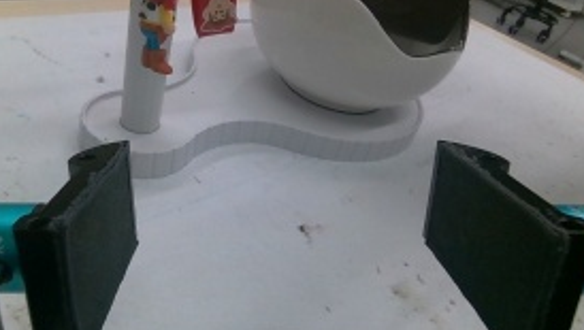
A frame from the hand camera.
Which sits in front relative to the camera, pixel (476, 297) or the small figure charm at (156, 24)? Pixel (476, 297)
What depth does the camera see pixel (514, 67) at in centimeters? 57.7cm
Looking at this photo, would you say pixel (201, 184) is nearer to the camera than pixel (209, 18)? (yes/no) No
Pixel (99, 237) is how far from the camera in centimeters? 8.0cm
If I'm looking through this camera, how far away is pixel (171, 262) in centimeters? 17.9cm
